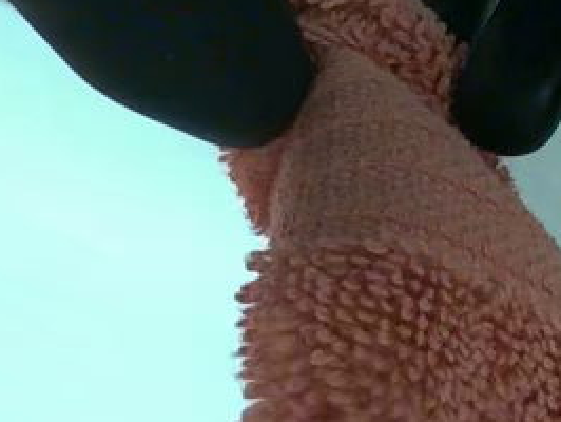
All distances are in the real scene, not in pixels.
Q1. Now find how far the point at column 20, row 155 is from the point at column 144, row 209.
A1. About 6.9 centimetres

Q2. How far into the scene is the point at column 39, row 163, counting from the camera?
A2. About 43.4 centimetres

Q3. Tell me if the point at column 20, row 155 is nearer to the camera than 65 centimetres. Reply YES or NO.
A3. YES

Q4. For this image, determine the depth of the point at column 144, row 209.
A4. About 42.8 centimetres

